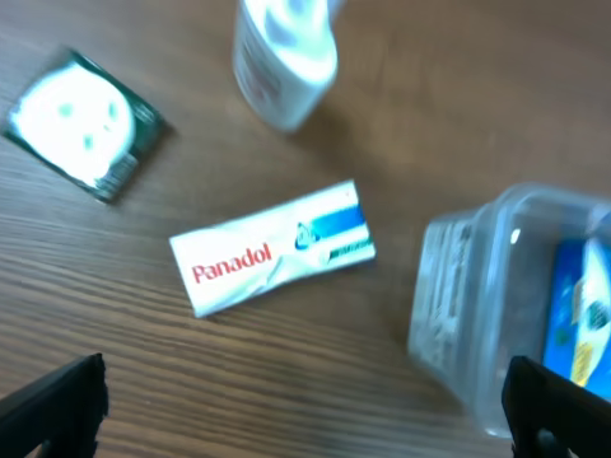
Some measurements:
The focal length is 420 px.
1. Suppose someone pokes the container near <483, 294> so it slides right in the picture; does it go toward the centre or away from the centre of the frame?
Away from the centre.
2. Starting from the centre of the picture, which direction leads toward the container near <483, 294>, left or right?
Right.
